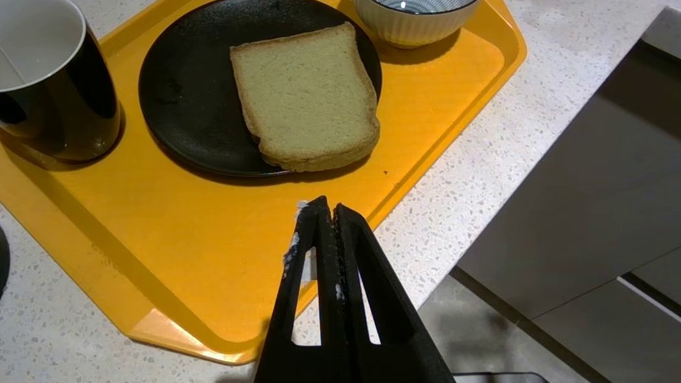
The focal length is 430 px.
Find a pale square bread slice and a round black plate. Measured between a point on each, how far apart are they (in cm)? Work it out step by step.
Pale square bread slice: pixel (304, 97), depth ≈ 34.2 cm
Round black plate: pixel (185, 101), depth ≈ 36.0 cm
Gap in the image plane ≈ 9.8 cm
Depth gap = 36.0 - 34.2 = 1.8 cm
Straight-line distance = √(gap in the image plane² + depth gap²) = √(9.8² + 1.8²) = 10.0 cm
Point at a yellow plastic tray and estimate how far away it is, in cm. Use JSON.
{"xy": [185, 266], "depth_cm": 30.8}
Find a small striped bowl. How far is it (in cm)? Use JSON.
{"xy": [416, 15], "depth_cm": 33.2}
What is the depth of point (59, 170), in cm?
34.5
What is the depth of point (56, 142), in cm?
30.8
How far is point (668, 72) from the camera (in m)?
0.47
